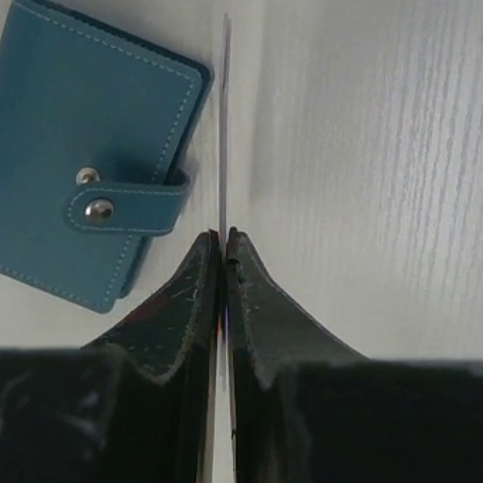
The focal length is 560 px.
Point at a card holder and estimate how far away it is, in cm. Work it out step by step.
Position in the image: (74, 178)
Opposite edges: (25, 282), (125, 32)
Span in the image = √((125 - 25)² + (282 - 32)²) = 269 px
True span ≈ 10.5 cm
Distance from the camera = focal length × true span / span in the image = 560 × 10.5 / 269 = 21.9 cm
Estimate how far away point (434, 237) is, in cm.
21.3
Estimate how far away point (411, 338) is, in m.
0.225
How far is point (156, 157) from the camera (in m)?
0.199
